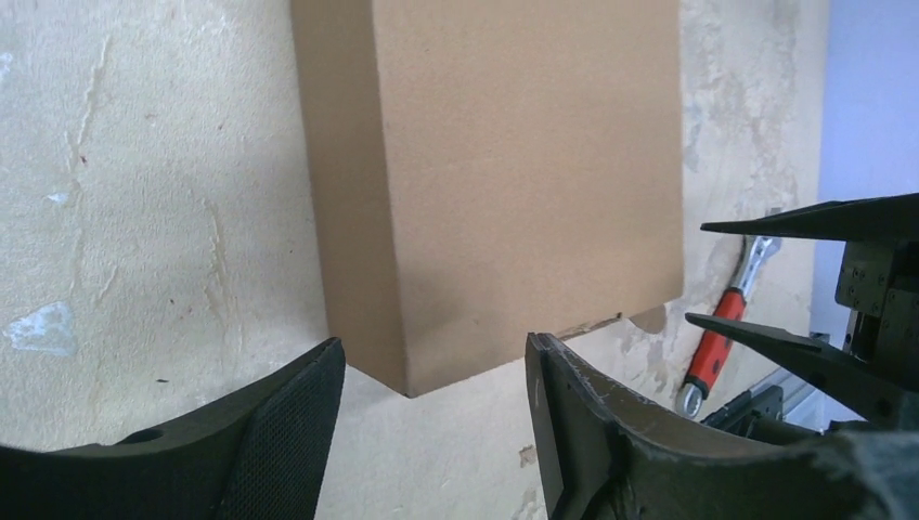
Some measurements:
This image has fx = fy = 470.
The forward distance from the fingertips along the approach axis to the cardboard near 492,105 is 8 cm.
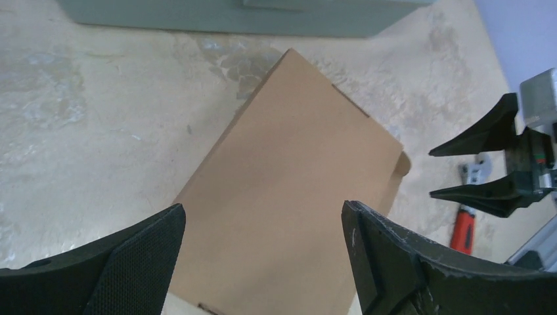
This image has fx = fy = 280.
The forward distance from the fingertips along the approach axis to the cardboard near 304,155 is 11 cm.
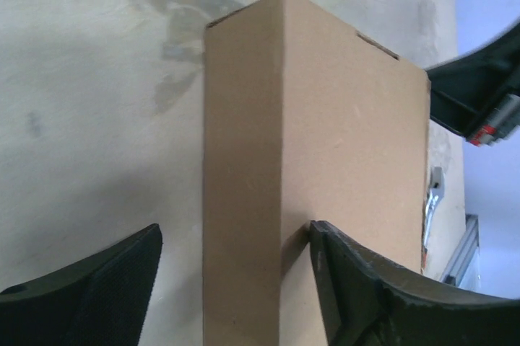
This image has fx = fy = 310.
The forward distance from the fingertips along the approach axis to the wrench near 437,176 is 22 cm.
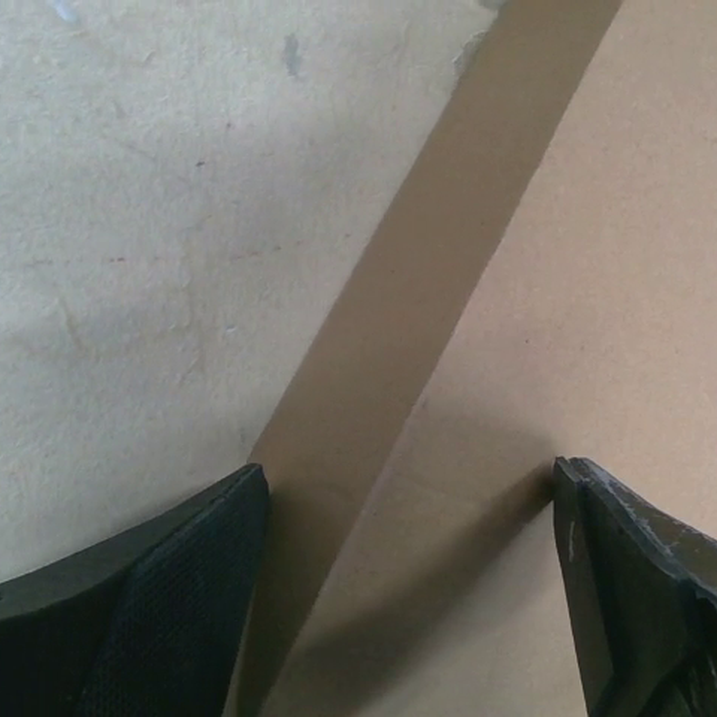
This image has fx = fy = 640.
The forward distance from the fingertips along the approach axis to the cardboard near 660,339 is 4 cm.
